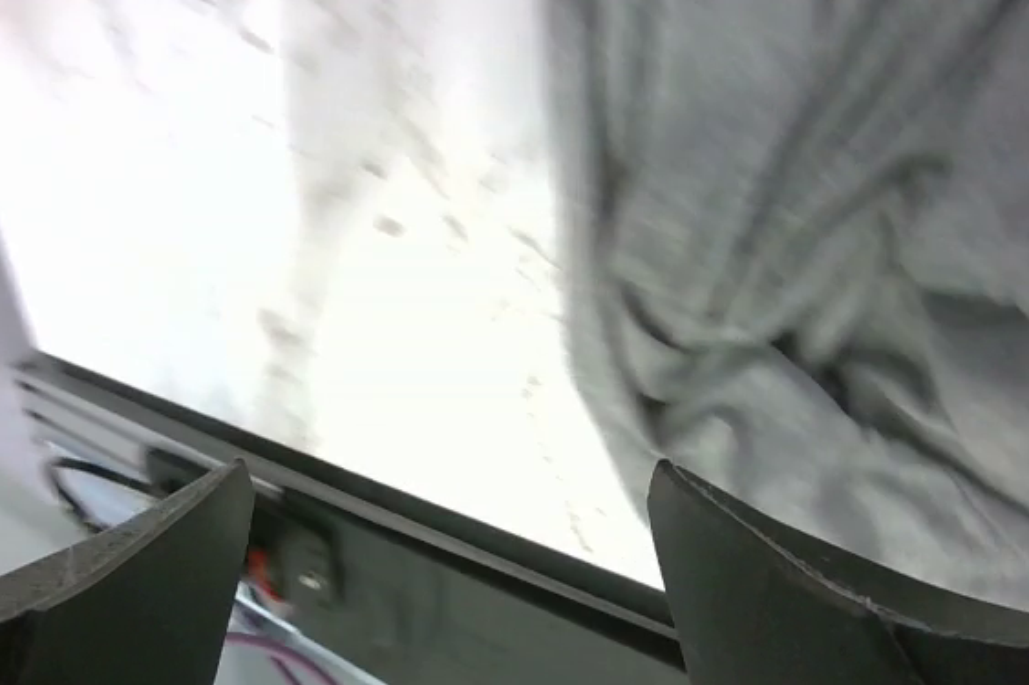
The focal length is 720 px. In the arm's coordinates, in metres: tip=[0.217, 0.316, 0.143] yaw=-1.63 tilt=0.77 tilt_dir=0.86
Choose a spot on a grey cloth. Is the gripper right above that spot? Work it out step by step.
Grey cloth: at (799, 132)
Going straight down, the gripper lands at: (685, 317)
Error right in the picture ~ 0.026 m
Error up in the picture ~ 0.063 m
Picture right, in the arm's axes = (cos(yaw), sin(yaw)) = (cos(-1.63), sin(-1.63)) = (-0.059, -0.998)
Picture up, in the arm's axes = (-sin(yaw), cos(yaw)) = (0.998, -0.059)
Move = error right * picture right + error up * picture up = 0.026 * (-0.059, -0.998) + 0.063 * (0.998, -0.059) = (0.061, -0.030) m
Goal = tip + move = (0.217, 0.316) + (0.061, -0.030) = (0.278, 0.286) m
Length of the move = sqrt(0.061**2 + (-0.030)**2) = 0.068 m
Lined up (within 0.02 m)? 0.068 >= 0.02, so no
